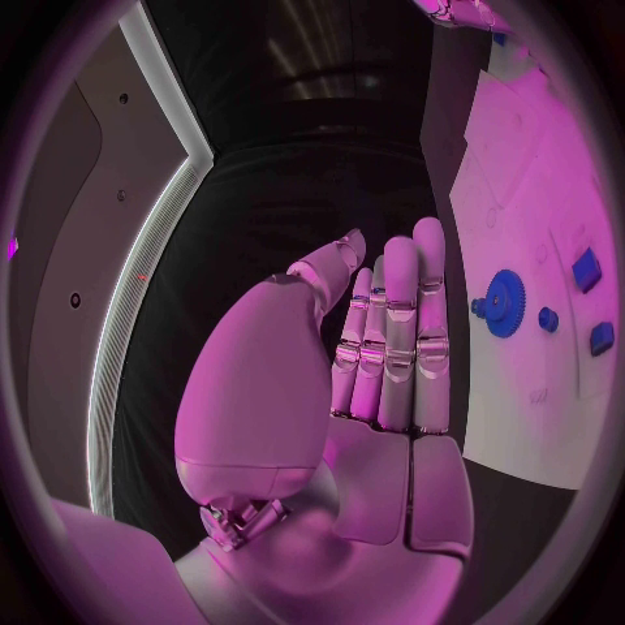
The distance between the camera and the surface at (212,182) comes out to 1.27 m.
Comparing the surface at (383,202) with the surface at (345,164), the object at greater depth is the surface at (345,164).
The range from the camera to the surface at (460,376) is 0.22 m.
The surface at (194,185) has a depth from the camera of 1.34 m.
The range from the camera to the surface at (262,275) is 0.77 m.
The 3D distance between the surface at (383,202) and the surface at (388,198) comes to 0.04 m.
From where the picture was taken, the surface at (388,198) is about 0.75 m away.
